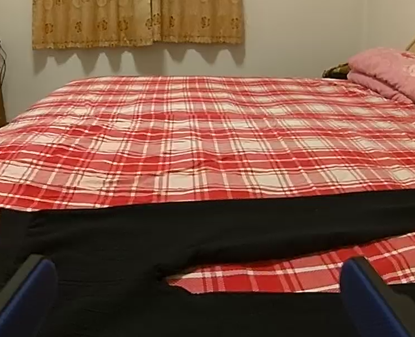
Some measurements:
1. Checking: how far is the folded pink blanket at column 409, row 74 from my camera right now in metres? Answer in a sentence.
From where the picture was taken, the folded pink blanket at column 409, row 74 is about 1.218 m away.
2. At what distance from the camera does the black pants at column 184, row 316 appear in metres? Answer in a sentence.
The black pants at column 184, row 316 sit 0.330 m from the camera.
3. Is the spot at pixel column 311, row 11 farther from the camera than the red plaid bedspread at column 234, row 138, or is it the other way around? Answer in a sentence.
From the camera's viewpoint, the farther of the spot at pixel column 311, row 11 and the red plaid bedspread at column 234, row 138 is the spot at pixel column 311, row 11.
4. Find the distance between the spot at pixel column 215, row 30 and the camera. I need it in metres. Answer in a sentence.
The estimated depth of the spot at pixel column 215, row 30 from the camera is 2.164 m.
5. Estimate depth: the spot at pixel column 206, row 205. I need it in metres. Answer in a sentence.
The z-distance from the camera to the spot at pixel column 206, row 205 is 0.513 m.
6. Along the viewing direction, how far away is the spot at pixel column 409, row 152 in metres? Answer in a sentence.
The spot at pixel column 409, row 152 is at a depth of 0.757 m.
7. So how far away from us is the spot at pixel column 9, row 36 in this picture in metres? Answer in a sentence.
The image puts the spot at pixel column 9, row 36 at a depth of 2.072 m.
